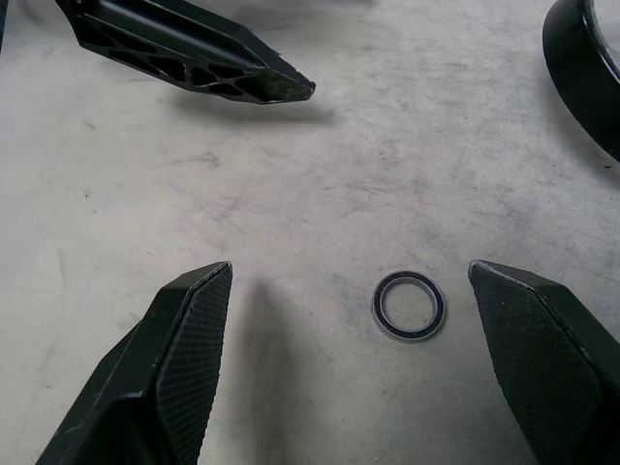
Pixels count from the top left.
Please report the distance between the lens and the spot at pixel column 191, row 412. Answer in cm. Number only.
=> 6.9
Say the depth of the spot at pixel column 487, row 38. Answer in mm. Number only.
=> 160
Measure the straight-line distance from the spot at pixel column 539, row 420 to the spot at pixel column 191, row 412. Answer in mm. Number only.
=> 64
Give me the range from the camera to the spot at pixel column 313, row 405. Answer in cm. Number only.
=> 10.0
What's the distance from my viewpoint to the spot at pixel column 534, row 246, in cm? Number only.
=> 11.6
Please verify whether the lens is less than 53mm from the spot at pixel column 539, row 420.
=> No.
